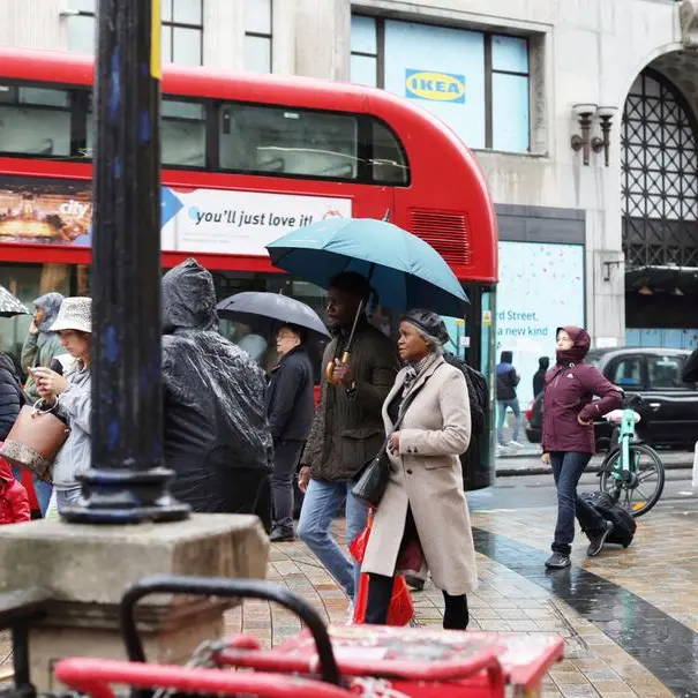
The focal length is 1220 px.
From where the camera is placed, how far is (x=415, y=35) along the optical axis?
77.9 feet

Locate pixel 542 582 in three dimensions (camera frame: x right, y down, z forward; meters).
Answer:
(1.30, 1.56, 8.20)

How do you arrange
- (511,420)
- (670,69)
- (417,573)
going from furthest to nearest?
(670,69) > (511,420) > (417,573)

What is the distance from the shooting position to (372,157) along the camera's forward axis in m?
11.4

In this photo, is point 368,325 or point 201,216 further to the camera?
point 201,216

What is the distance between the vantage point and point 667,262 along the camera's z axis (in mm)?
27812

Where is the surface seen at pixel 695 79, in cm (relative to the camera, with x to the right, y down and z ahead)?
(785, -612, 2775)

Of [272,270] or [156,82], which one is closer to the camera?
[156,82]

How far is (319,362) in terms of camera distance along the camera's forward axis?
1152cm

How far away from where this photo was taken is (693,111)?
92.1 ft

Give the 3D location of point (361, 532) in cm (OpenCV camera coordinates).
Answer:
(7, 98, 650)

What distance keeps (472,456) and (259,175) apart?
3350 mm

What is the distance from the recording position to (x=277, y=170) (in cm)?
1111

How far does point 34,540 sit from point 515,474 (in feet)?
47.5

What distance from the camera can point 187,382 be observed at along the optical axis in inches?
181

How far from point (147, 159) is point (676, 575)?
20.8ft

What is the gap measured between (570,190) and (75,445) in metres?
20.5

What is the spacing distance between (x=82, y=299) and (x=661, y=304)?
2364cm

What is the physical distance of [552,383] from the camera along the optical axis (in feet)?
29.9

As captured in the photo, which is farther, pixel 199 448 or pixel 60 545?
pixel 199 448

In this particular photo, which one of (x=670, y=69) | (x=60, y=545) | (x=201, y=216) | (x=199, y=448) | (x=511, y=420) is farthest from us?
(x=670, y=69)

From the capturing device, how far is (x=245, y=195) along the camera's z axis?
10.9 m

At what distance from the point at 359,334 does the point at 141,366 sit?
3486mm
